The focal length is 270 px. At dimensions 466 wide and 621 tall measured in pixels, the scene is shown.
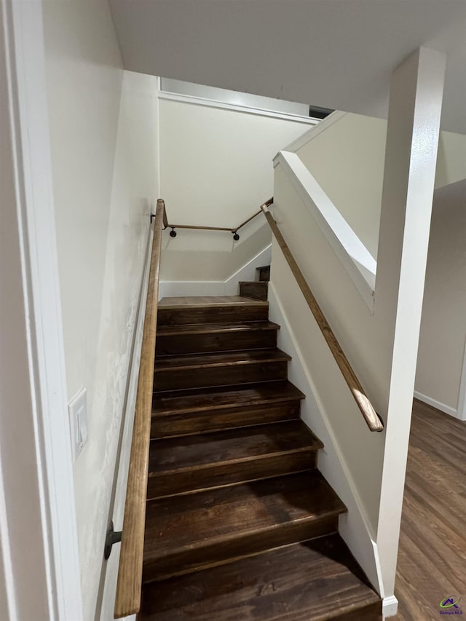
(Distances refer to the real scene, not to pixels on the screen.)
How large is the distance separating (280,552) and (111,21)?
2.32 m

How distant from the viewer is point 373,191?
2.59 m

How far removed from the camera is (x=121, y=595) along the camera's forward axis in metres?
0.57

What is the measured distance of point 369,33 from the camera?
0.98 meters

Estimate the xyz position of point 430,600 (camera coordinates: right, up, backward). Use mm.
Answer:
(893, -1313, -1225)

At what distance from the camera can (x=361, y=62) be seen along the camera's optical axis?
3.64ft

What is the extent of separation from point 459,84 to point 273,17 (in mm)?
954

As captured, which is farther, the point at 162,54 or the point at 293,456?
the point at 293,456

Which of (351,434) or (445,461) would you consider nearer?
(351,434)

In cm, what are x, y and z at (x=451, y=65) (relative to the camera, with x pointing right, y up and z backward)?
(91, 102, -113)

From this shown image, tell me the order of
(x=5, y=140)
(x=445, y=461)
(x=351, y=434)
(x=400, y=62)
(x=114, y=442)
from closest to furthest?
1. (x=5, y=140)
2. (x=114, y=442)
3. (x=400, y=62)
4. (x=351, y=434)
5. (x=445, y=461)

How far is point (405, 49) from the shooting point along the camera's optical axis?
105 centimetres

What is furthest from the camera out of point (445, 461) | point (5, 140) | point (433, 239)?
point (433, 239)

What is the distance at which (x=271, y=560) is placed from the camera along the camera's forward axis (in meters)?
1.29

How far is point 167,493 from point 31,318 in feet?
4.54

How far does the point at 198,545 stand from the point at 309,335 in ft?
4.09

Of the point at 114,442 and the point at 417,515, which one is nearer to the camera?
the point at 114,442

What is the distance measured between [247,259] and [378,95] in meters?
2.23

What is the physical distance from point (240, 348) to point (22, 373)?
1.80 m

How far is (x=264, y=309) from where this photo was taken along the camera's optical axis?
235 centimetres

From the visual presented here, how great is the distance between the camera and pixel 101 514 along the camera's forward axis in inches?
29.5

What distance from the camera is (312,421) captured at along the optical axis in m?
1.72

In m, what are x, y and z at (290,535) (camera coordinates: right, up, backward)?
(0.28, -1.12, -1.35)
